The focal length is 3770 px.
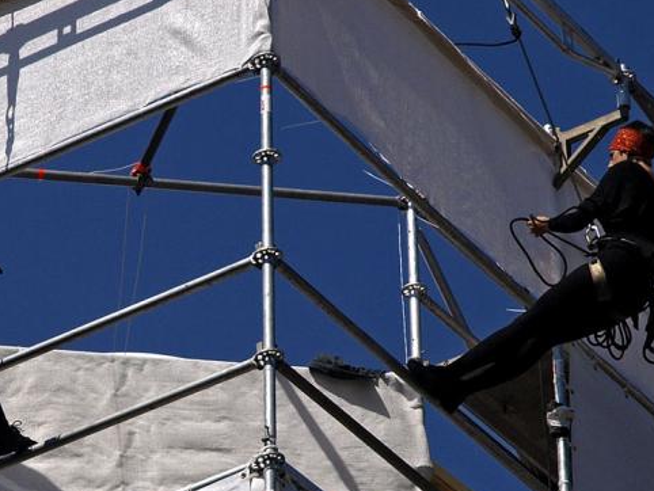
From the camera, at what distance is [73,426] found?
2198cm

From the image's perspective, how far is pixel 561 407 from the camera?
814 inches

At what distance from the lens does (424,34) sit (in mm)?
20783

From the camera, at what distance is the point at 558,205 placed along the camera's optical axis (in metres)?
21.8

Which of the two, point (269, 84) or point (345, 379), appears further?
point (345, 379)

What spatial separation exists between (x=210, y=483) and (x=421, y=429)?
4667 mm

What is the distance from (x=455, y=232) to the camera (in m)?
20.4

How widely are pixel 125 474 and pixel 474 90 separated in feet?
10.1

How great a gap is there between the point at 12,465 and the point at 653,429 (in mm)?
3909

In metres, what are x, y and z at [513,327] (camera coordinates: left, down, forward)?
(-0.97, 0.43, 19.61)

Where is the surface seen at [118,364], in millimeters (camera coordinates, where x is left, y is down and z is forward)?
(1238, 706, 22372)

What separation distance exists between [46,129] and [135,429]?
2.85 m

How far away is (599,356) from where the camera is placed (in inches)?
840

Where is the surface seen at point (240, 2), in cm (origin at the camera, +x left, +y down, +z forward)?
(45, -126, 1955)

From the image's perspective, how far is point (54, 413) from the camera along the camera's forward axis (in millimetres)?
21990

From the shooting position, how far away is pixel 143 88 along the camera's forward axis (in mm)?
19699

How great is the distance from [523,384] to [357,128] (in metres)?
2.34

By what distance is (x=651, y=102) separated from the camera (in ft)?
72.1

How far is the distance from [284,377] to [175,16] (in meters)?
2.55
